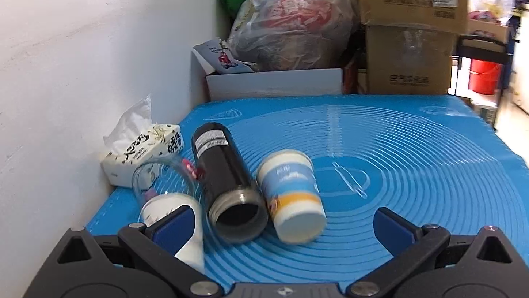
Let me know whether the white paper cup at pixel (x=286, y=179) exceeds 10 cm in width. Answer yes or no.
No
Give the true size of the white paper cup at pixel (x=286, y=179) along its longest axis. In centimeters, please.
About 10.4 cm
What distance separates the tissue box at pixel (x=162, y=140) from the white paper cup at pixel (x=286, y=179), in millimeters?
About 244 mm
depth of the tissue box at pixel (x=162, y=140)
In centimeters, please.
About 41.1 cm
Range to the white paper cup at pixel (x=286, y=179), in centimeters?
About 27.7 cm
